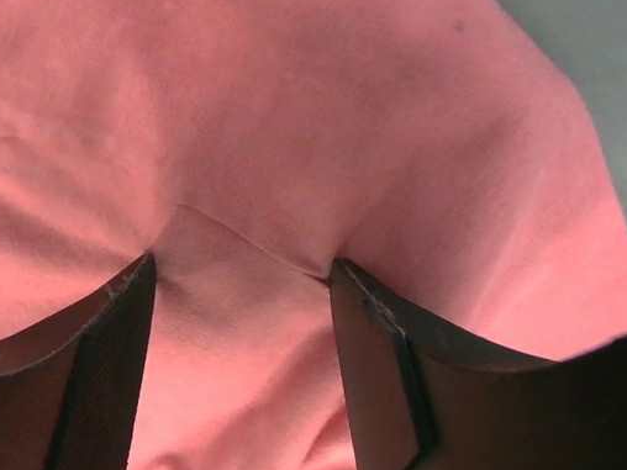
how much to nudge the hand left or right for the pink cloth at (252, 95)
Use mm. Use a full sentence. Measured sideways from the fingers, the position of the pink cloth at (252, 95) is 2mm right.
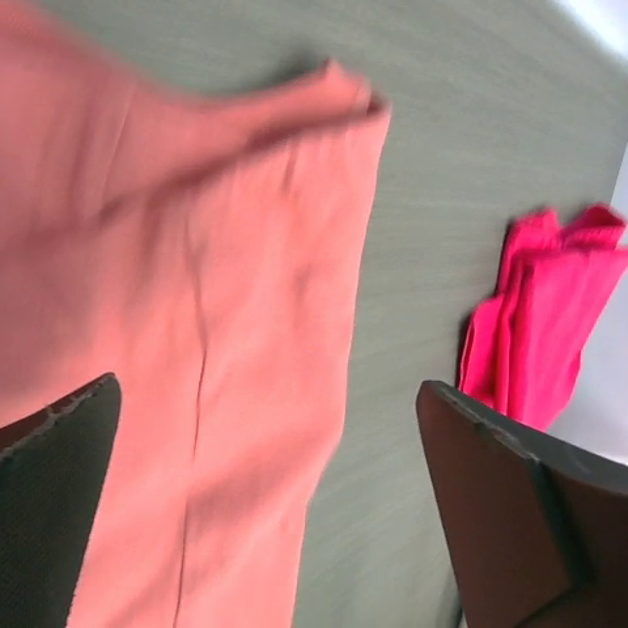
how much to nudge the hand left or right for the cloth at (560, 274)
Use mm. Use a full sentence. Measured sideways from the fingers, the position of the cloth at (560, 274) is 228mm right.
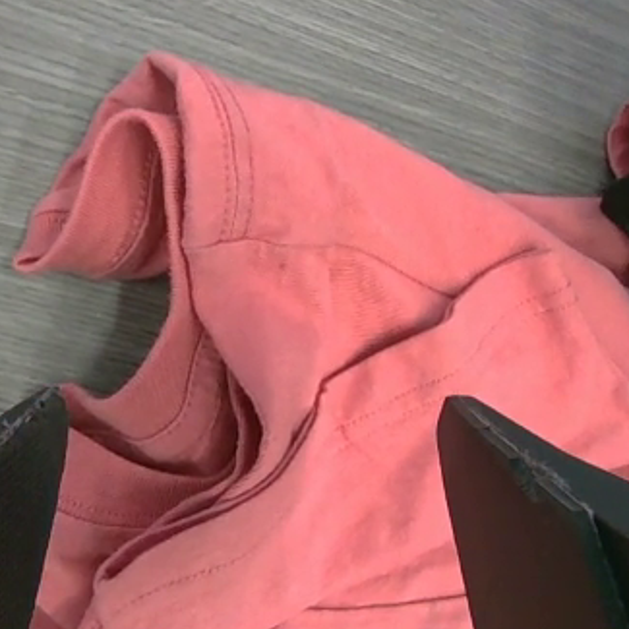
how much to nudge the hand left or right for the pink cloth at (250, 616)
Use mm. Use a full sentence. Measured sideways from the fingers, the position of the pink cloth at (250, 616) is 4mm left.
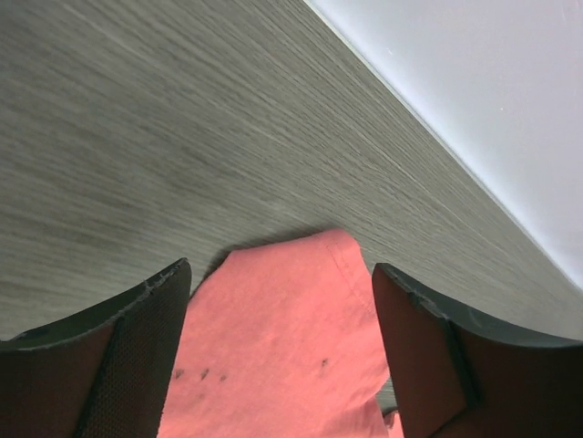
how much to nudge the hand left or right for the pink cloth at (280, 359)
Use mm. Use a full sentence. Measured sideways from the fingers, the position of the pink cloth at (280, 359) is 5mm left.
